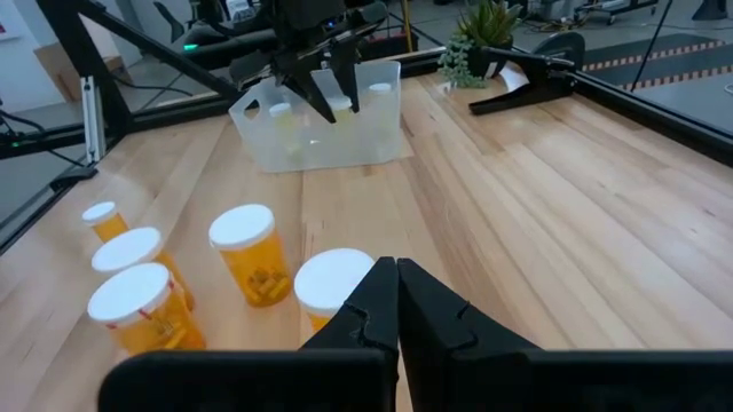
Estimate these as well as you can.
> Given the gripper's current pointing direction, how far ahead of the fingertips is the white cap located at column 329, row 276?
78 millimetres
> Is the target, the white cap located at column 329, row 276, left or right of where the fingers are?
left
